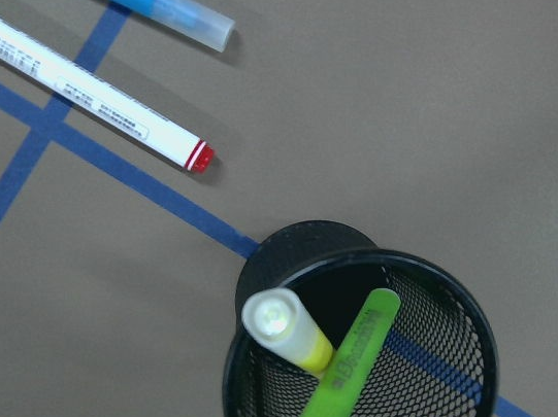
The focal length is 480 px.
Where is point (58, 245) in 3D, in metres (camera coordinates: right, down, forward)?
(-0.105, 0.018, 0.229)

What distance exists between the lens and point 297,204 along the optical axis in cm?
23.8

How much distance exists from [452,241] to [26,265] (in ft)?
0.69

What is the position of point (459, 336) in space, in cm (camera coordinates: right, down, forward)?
(7.0, 4.9, 18.0)

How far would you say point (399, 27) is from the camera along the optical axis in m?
0.23

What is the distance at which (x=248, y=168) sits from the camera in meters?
0.23

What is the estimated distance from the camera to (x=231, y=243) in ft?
0.78

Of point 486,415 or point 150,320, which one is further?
point 150,320

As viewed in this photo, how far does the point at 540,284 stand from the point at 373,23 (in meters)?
0.17

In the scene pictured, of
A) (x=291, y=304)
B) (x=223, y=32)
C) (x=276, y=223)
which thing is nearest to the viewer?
(x=291, y=304)

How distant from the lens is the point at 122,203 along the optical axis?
0.756ft

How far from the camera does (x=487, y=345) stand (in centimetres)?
15.7

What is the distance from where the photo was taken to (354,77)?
0.768 ft

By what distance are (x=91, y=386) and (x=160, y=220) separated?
90 mm

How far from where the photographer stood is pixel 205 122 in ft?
0.76

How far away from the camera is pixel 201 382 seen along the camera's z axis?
0.24m

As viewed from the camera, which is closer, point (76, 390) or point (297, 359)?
point (297, 359)

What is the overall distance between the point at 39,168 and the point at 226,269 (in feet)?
0.33

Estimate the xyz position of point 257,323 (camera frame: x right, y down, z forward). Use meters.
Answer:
(-0.006, 0.031, 0.128)

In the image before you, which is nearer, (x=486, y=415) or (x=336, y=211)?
(x=486, y=415)

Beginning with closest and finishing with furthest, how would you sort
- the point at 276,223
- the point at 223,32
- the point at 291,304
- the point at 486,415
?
1. the point at 291,304
2. the point at 486,415
3. the point at 223,32
4. the point at 276,223

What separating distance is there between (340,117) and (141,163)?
9.9 centimetres

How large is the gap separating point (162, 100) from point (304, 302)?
0.12m
